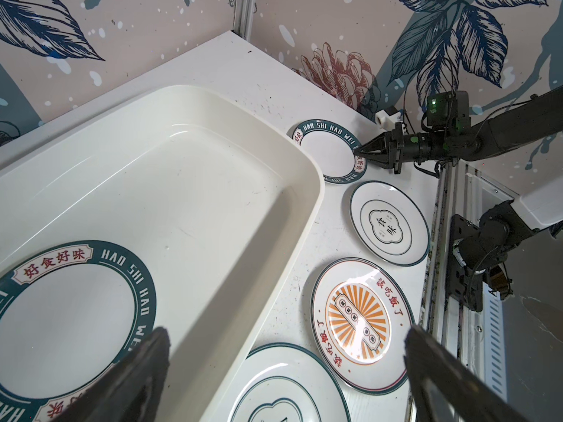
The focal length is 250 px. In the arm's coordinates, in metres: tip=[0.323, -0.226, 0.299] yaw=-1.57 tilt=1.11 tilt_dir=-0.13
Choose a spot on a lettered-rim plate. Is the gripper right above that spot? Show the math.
Lettered-rim plate: pixel (55, 331)
Going straight down, the gripper lands at: (234, 371)
Error right in the image ≈ -0.198 m
Error up in the image ≈ 0.039 m
Image right, in the arm's axes = (cos(yaw), sin(yaw)) = (cos(-1.57), sin(-1.57)) = (0.001, -1.000)
Image up, in the arm's axes = (-sin(yaw), cos(yaw)) = (1.000, 0.001)
Move = error right · image right + error up · image up = -0.198 · (0.001, -1.000) + 0.039 · (1.000, 0.001) = (0.039, 0.198) m
Goal = tip + move = (0.323, -0.226) + (0.039, 0.198) = (0.362, -0.028) m
Distance to move = √(0.039² + 0.198²) = 0.202 m
Lined up (within 0.02 m)? 0.202 ≥ 0.02, so no
